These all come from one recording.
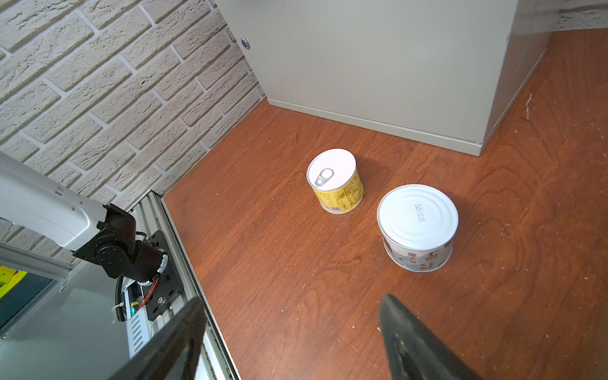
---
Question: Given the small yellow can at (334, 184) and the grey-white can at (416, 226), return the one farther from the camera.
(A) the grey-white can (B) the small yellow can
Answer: (B)

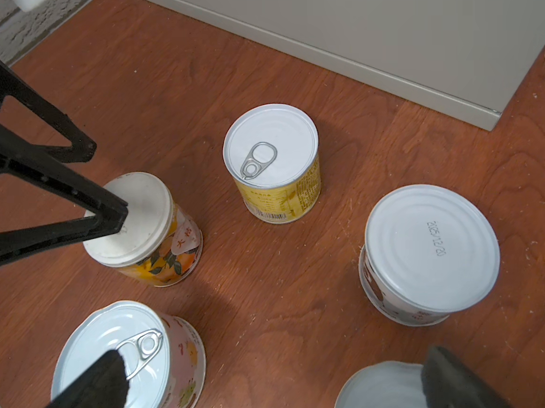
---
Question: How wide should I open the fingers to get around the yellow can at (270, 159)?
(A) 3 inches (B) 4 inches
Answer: (A)

